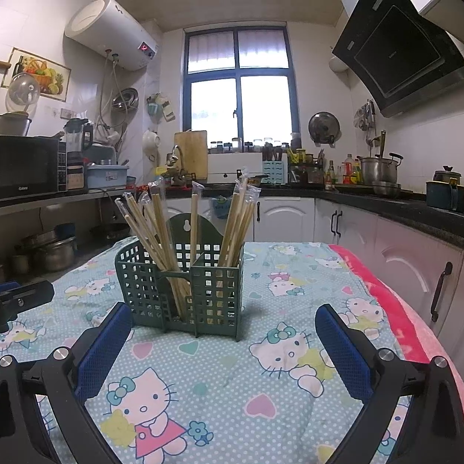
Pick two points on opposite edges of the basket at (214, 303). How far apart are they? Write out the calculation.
True span ≈ 17.5 cm
Edges: (177, 330), (179, 214)
Span in the image = √((179 - 177)² + (330 - 214)²) = 116 px
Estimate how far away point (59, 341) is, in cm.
25.5
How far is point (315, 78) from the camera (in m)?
1.646
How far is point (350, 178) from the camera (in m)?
1.435
